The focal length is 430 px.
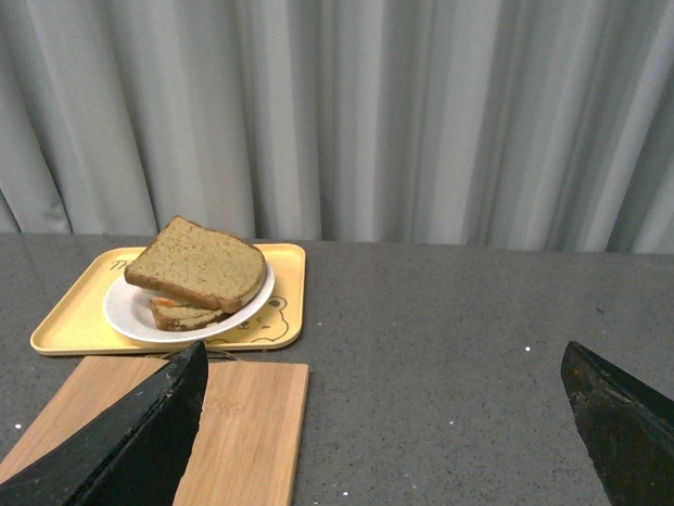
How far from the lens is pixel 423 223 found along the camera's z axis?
2.377ft

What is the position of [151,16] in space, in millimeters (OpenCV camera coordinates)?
(-238, -303, 554)

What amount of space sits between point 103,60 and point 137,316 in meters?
0.352

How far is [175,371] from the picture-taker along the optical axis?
85mm

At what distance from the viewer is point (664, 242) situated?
2.227 ft

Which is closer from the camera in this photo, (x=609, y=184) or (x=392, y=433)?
(x=392, y=433)

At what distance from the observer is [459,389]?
44.1 centimetres

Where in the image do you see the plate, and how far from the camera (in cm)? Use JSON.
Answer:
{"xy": [123, 312], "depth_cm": 50.9}

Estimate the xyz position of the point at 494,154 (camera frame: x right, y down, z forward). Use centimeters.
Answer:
(24.1, -15.0, 66.0)

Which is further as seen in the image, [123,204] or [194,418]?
[123,204]

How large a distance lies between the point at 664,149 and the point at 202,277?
2.199ft

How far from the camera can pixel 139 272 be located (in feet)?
1.627

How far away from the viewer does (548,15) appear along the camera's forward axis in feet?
1.826

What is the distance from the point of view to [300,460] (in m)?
0.373

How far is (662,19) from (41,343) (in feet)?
2.764

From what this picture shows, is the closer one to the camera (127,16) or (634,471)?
(634,471)

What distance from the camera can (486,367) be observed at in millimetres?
467

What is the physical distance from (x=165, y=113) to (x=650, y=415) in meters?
0.668
